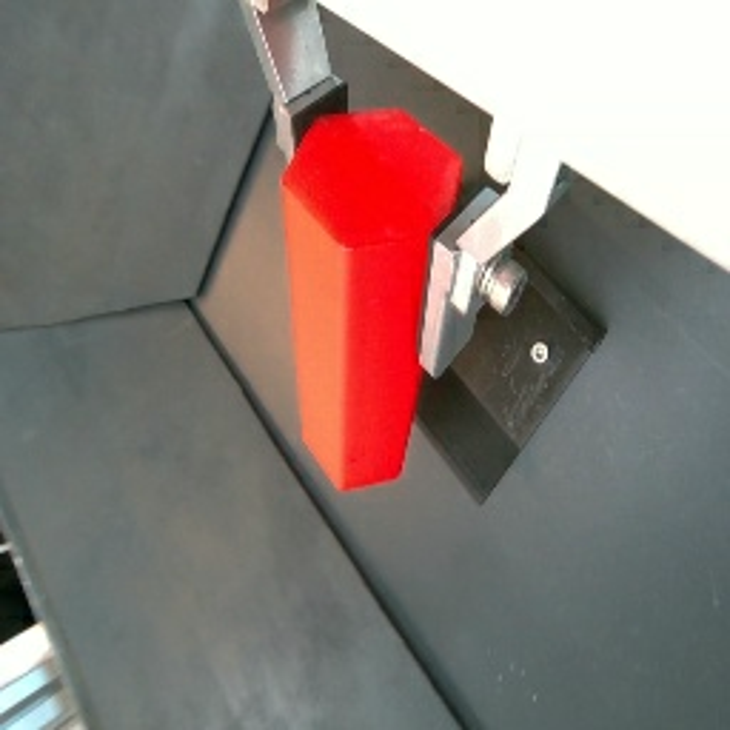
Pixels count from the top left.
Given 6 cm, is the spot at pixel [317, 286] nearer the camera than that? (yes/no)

no

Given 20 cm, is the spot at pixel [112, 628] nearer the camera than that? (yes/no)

no

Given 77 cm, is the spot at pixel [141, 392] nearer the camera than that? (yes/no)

yes

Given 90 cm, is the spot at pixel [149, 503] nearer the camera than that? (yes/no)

yes

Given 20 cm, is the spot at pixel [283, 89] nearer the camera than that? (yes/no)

yes

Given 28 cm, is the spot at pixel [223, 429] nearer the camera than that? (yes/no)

no

